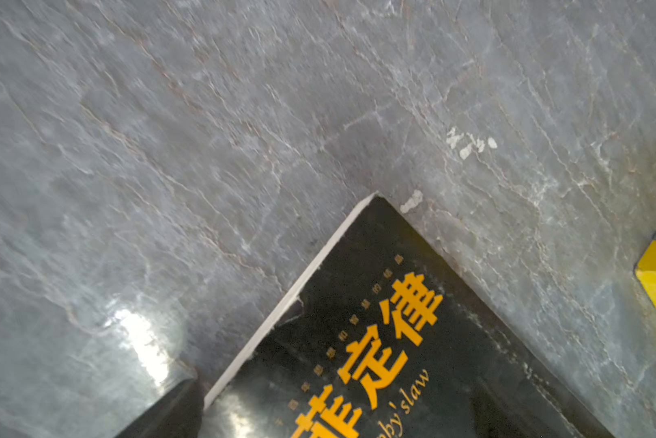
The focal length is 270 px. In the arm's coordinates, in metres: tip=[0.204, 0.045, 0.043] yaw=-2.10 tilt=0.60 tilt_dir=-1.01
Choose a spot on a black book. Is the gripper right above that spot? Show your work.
Black book: pixel (343, 402)
Going straight down, the gripper lands at: (311, 371)
Gap right in the picture ≈ 0.014 m
Gap up in the picture ≈ -0.014 m
Picture right, in the arm's axes = (cos(yaw), sin(yaw)) = (cos(-2.10), sin(-2.10)) = (-0.505, -0.863)
Picture up, in the arm's axes = (-sin(yaw), cos(yaw)) = (0.863, -0.505)
Move = gap right × picture right + gap up × picture up = 0.014 × (-0.505, -0.863) + (-0.014) × (0.863, -0.505) = (-0.019, -0.005) m
Goal = tip + move = (0.204, 0.045) + (-0.019, -0.005) = (0.185, 0.040) m
Distance to move = √((-0.019)² + (-0.005)²) = 0.01965 m
Lined up (within 0.02 m)? 0.01965 < 0.02, so yes
